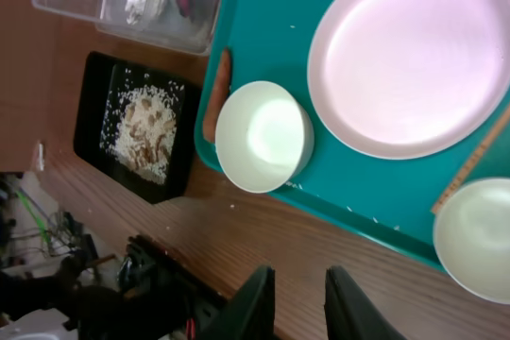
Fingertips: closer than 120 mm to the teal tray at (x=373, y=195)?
No
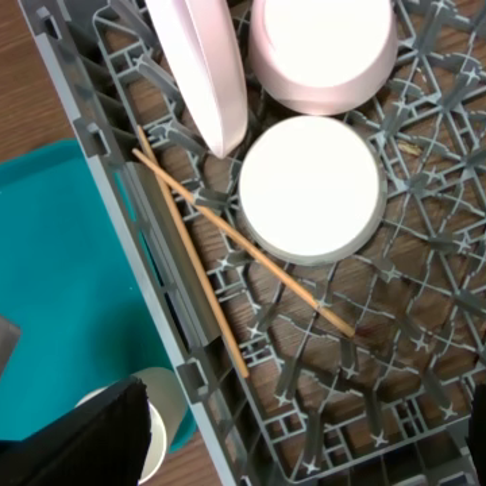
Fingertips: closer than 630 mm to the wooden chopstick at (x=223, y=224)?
Yes
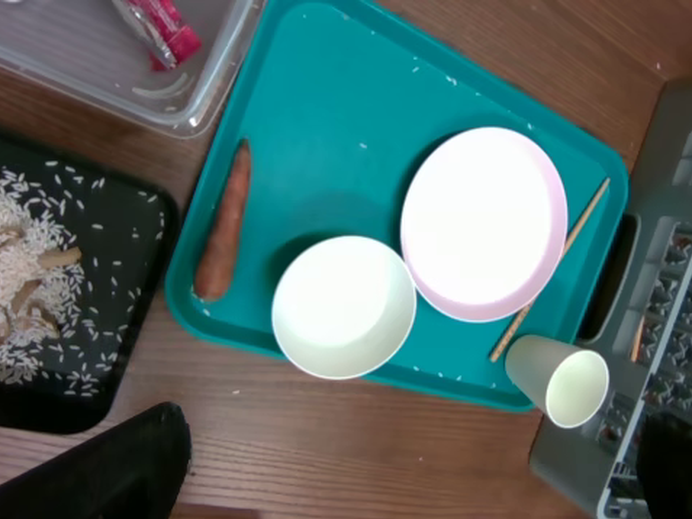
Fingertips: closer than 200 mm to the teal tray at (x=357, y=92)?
No
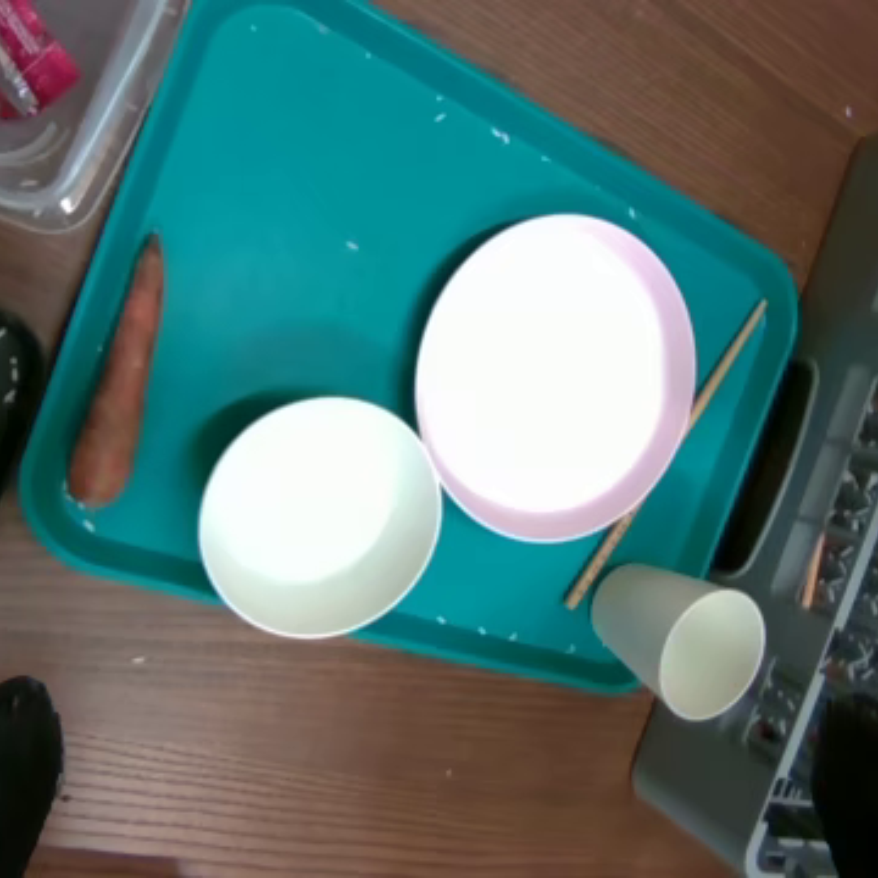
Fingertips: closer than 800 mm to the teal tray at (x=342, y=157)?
Yes
